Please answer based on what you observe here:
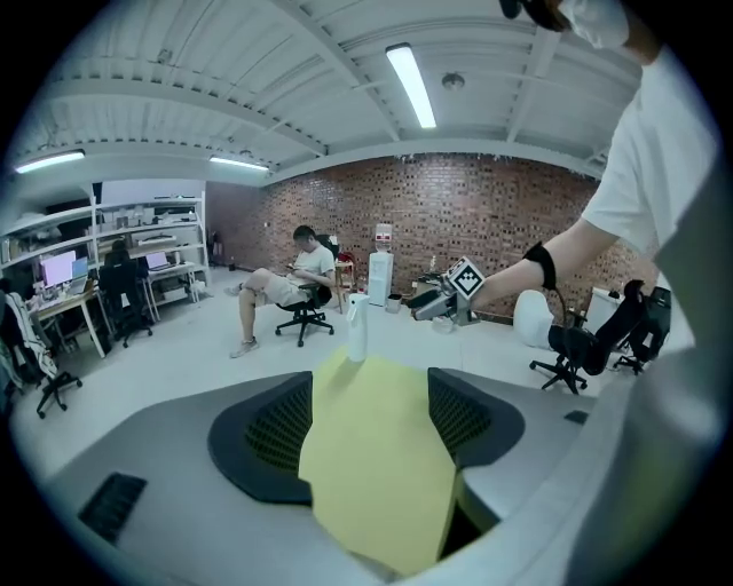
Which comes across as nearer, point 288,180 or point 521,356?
point 521,356

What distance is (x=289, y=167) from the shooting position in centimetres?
329.0

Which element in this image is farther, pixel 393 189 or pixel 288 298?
pixel 393 189

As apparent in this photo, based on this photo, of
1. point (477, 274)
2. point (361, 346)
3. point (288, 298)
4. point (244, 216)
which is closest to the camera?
point (477, 274)

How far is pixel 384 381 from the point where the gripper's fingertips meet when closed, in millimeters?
348

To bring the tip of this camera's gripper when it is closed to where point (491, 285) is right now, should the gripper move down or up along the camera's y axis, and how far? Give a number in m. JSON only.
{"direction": "up", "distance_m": 0.061}

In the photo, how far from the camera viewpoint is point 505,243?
81.57 inches

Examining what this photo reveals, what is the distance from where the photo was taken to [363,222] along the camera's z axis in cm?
293.3

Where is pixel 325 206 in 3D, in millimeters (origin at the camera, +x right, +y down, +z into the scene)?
(-877, -1624, 3164)

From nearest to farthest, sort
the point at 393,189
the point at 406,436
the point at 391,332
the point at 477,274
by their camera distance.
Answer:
the point at 406,436 → the point at 477,274 → the point at 391,332 → the point at 393,189

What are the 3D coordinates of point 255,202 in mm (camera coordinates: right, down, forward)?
(-3177, -2420, 4003)

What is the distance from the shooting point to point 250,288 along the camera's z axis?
1394mm

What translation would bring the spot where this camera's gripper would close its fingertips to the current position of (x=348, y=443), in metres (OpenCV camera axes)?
(-0.047, 0.224, 0.138)

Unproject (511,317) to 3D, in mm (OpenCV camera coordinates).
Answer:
(2130, 436, 2182)

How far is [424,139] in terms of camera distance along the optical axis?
7.126 ft

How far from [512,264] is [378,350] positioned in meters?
2.23

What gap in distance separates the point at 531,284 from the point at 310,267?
1.73 m

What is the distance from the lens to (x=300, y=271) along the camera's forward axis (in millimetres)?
1650

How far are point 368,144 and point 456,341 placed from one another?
3445 millimetres

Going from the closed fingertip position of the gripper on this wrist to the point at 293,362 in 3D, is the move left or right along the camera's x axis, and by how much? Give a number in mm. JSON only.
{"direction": "left", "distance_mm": 707}

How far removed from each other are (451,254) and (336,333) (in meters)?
2.00

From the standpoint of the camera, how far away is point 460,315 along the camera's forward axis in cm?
38.4

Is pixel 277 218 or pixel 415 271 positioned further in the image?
pixel 277 218

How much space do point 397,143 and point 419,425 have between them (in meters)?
3.39

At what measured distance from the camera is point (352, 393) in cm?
36.5

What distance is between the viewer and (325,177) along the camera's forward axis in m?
3.03

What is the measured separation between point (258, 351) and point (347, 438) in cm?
167.9
